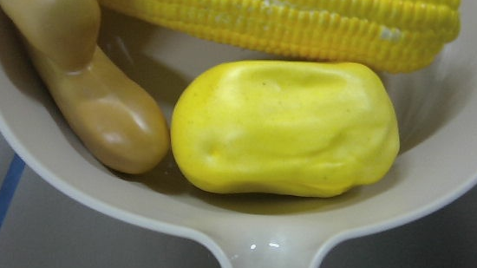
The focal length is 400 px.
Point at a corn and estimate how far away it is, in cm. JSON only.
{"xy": [381, 10], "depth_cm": 15.8}
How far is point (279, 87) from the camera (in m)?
0.155
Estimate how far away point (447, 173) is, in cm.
15.7
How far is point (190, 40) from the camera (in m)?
0.195
